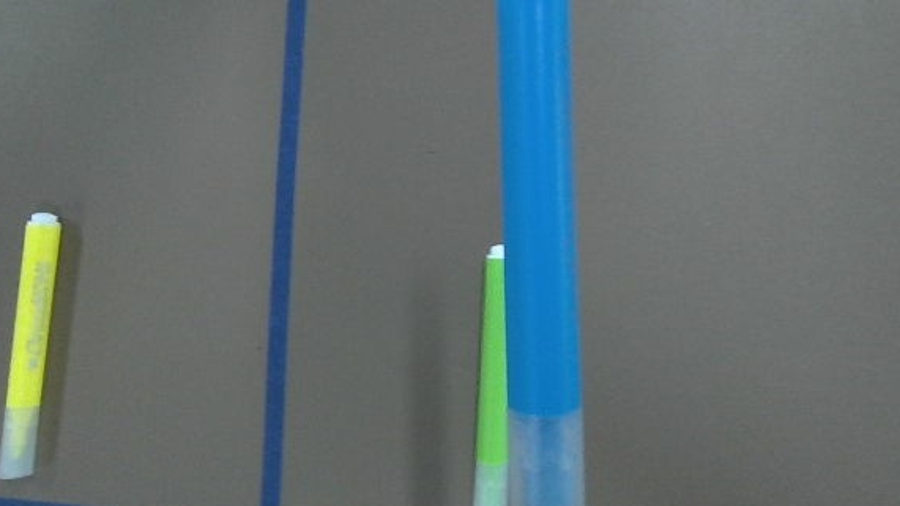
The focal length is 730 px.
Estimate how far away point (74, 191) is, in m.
0.384
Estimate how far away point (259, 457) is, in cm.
35.5
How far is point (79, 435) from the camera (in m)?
0.370
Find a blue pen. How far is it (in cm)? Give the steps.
Position in the image: (535, 14)
Edge pixels: (506, 244), (574, 243)
Size in the image = sqrt((574 - 506)^2 + (244 - 243)^2) = 68 px
Physical size ≈ 1.4 cm
Distance from the camera = focal length * physical size / size in the image = 730 * 1.4 / 68 = 15.0 cm
